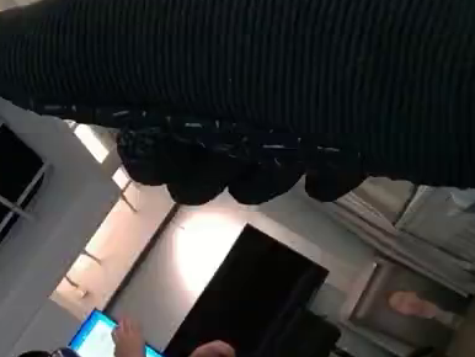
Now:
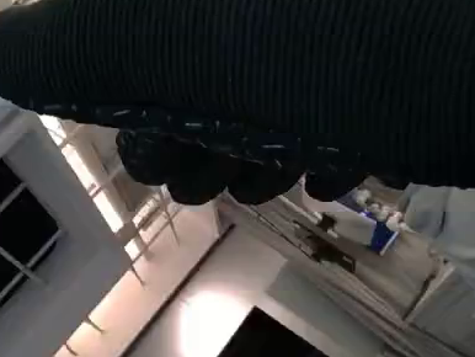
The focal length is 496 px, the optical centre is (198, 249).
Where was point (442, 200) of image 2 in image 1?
hidden
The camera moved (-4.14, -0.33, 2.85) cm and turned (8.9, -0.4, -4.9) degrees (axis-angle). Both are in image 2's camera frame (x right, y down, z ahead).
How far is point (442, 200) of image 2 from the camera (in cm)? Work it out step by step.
Match in image 1: hidden, so can't triangulate
Estimated depth ≈ 110.1 cm
